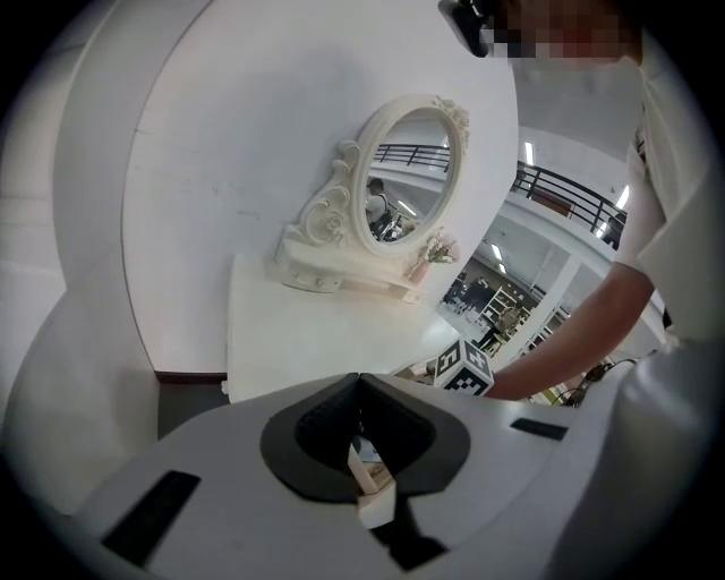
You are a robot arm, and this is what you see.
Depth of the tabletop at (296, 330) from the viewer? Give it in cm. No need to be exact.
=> Approximately 33cm.
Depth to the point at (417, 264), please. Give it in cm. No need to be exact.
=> Approximately 82cm.
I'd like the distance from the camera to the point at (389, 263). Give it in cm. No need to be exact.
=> Approximately 75cm.
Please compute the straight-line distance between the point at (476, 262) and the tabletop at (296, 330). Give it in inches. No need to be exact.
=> Approximately 225in.
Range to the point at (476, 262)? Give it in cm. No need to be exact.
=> Approximately 461cm.
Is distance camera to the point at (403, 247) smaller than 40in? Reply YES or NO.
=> YES.
